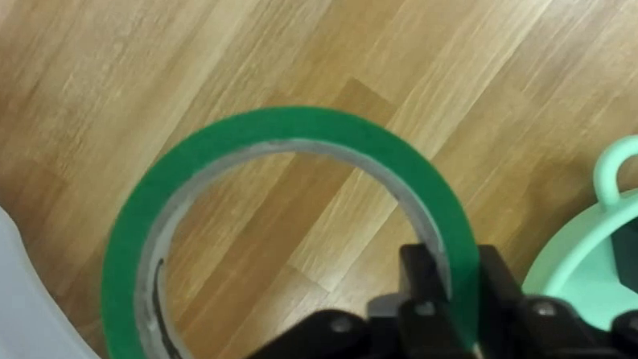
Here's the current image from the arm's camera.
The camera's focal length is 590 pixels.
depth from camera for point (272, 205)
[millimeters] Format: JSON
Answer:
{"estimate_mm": 294}
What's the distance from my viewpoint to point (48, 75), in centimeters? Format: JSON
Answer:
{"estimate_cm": 29.3}
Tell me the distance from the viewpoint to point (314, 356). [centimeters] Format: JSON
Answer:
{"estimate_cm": 10.8}
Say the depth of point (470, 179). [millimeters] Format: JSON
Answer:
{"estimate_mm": 287}
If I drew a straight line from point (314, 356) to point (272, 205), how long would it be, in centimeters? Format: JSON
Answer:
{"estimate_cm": 18.9}
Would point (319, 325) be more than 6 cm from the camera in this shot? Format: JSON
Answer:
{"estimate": true}
